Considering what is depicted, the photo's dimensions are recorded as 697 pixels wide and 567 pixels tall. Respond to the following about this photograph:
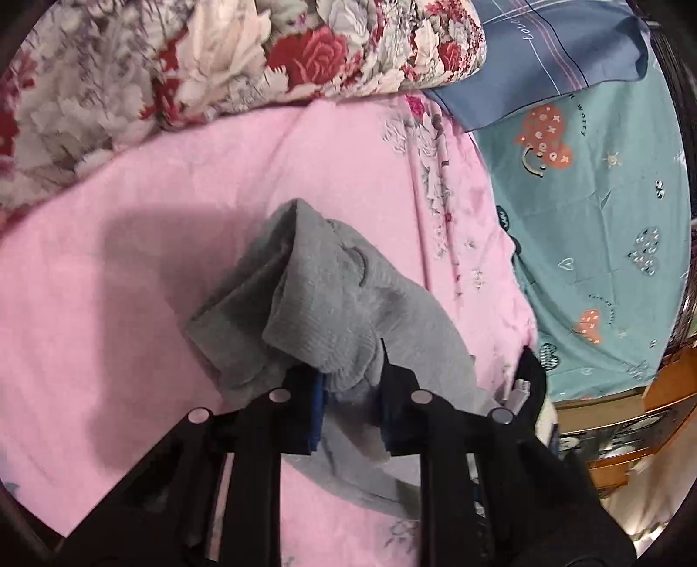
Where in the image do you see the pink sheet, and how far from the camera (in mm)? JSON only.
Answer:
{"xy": [131, 271], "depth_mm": 102}

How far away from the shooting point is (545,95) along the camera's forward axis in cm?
32.2

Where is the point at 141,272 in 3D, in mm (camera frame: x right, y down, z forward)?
(-106, -2, 107)

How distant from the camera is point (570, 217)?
47.4 cm

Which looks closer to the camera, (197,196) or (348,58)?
(197,196)

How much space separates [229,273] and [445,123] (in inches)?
19.05

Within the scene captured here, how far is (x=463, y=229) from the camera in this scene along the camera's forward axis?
423mm

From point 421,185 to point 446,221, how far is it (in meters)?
0.074

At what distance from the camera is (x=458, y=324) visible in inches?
14.54

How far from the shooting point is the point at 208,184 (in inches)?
5.63

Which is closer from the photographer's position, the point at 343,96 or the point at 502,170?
the point at 343,96

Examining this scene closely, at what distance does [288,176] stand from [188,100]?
10.1 cm

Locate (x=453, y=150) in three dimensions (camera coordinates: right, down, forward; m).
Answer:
(0.197, -0.241, 0.440)

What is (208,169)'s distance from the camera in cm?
14.4

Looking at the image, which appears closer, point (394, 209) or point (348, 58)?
point (348, 58)

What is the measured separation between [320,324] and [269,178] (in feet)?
0.426

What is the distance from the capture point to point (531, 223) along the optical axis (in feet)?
1.809

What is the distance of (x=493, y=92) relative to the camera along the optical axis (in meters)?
0.380
